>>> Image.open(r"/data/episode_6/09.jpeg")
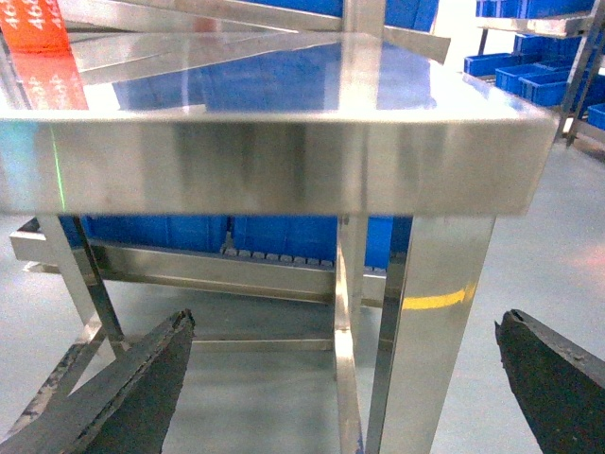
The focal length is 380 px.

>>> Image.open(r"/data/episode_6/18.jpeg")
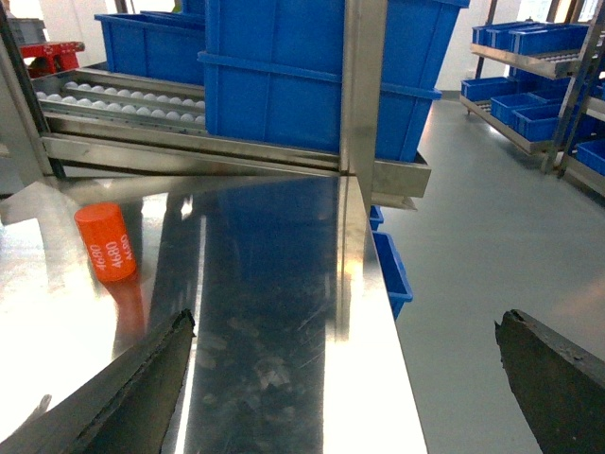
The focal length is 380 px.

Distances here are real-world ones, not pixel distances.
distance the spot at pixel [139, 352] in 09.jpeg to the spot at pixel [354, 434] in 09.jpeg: 67.6 centimeters
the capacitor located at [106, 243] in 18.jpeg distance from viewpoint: 42.4 centimeters
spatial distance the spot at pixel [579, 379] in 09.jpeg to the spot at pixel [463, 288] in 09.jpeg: 12.4 centimeters
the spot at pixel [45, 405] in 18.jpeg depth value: 30.7 centimeters
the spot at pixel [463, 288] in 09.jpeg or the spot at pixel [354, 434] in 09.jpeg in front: the spot at pixel [463, 288] in 09.jpeg
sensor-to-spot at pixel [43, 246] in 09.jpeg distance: 88.5 centimeters
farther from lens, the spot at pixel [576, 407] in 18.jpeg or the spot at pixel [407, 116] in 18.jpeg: the spot at pixel [407, 116] in 18.jpeg
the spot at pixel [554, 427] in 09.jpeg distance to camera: 8.0 centimeters
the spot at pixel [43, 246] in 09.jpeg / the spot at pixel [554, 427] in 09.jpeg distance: 105.2 centimeters
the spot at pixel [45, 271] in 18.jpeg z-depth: 46.3 centimeters
